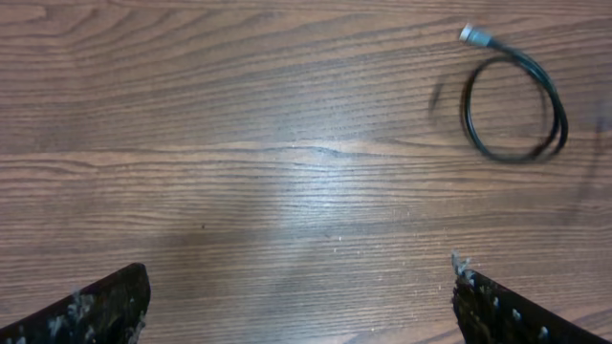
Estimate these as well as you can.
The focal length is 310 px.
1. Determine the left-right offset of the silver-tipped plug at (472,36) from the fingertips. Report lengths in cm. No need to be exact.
Right 16 cm
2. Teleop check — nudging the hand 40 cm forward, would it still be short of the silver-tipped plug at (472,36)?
No
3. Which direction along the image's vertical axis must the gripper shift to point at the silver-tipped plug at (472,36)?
Up
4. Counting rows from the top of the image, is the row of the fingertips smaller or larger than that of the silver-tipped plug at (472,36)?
Larger
